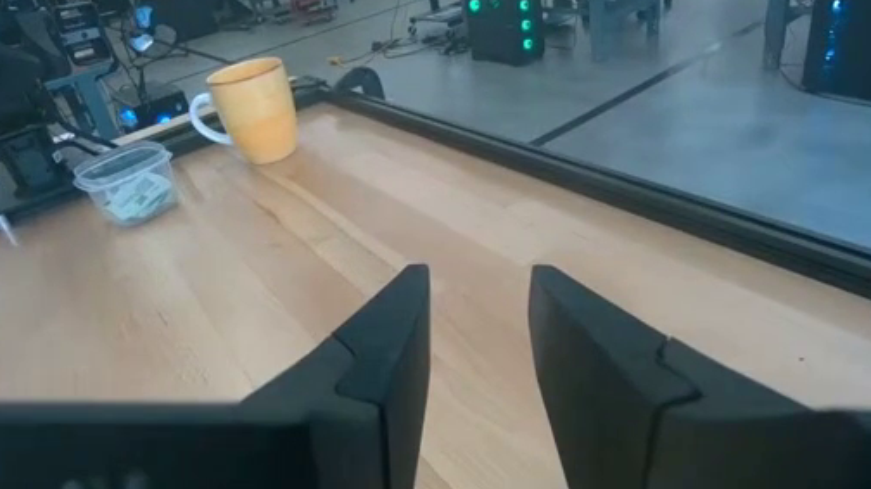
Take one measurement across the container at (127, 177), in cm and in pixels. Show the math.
True size ≈ 8.1 cm
Opposite edges: (116, 148), (141, 222)
Size in the image = √((141 - 116)² + (222 - 148)²) = 78 px
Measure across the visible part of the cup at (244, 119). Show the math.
True size ≈ 11.4 cm
Opposite edges: (231, 66), (255, 164)
Size in the image = √((255 - 231)² + (164 - 66)²) = 101 px
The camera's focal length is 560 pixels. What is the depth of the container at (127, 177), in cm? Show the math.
Distance from the camera = focal length × true size / size in the image = 560 × 8.1 / 78 = 58.2 cm
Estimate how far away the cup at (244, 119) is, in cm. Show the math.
Distance from the camera = focal length × true size / size in the image = 560 × 11.4 / 101 = 63.2 cm
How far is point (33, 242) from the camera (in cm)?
57.8
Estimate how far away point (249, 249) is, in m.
0.487
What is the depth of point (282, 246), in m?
0.483
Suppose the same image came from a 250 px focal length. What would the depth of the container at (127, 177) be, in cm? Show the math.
Distance from the camera = focal length × true size / size in the image = 250 × 8.1 / 78 = 26.0 cm
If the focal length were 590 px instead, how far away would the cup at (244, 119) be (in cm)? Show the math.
Distance from the camera = focal length × true size / size in the image = 590 × 11.4 / 101 = 66.6 cm
